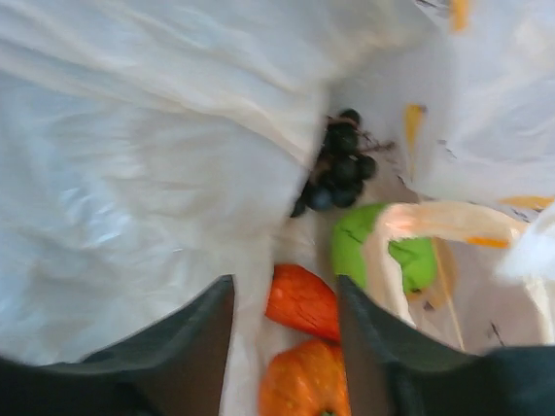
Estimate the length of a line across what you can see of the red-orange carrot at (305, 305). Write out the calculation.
True span ≈ 3.9 cm
Edges: (298, 329), (316, 275)
Span in pixels = √((316 - 298)² + (329 - 275)²) = 57 px
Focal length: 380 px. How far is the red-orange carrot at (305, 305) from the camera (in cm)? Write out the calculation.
Distance = focal length × true span / span in pixels = 380 × 3.9 / 57 = 26.0 cm
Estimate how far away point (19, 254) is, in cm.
25.5
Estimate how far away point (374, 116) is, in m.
0.300
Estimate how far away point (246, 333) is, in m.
0.273
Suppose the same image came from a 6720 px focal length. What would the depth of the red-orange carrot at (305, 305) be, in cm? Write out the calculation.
Distance = focal length × true span / span in pixels = 6720 × 3.9 / 57 = 459.8 cm
